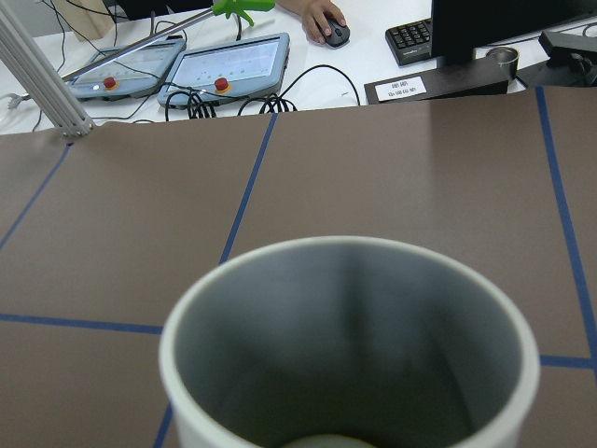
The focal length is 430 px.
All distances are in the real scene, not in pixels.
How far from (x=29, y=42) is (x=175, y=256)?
44.4cm

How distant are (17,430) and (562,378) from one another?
1.832 ft

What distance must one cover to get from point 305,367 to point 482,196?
0.45 m

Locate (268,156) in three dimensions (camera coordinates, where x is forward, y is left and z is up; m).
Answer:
(0.666, 0.049, 0.102)

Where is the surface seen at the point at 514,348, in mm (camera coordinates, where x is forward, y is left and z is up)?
(100, -50, -29)

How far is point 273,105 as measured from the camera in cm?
82.0

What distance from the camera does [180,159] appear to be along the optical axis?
715 millimetres

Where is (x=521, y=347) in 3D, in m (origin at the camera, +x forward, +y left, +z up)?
(0.098, -0.051, -0.028)

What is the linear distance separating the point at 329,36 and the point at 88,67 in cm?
65.8

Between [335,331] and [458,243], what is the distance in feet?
1.28

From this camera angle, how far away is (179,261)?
0.57m

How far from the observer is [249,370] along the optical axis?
0.13 m

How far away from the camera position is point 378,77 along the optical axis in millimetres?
902

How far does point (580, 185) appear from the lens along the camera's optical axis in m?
0.50

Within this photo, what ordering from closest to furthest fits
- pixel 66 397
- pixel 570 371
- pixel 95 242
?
1. pixel 570 371
2. pixel 66 397
3. pixel 95 242

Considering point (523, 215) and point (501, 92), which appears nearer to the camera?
point (523, 215)

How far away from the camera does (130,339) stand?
51.3 cm

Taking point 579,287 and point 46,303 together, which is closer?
point 579,287

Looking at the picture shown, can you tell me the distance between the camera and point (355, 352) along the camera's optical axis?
140 millimetres

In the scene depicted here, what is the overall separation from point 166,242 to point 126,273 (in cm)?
6.6

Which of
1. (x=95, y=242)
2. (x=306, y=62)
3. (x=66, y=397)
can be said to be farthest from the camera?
(x=306, y=62)

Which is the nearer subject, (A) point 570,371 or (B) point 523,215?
(A) point 570,371

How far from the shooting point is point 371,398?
0.14 m
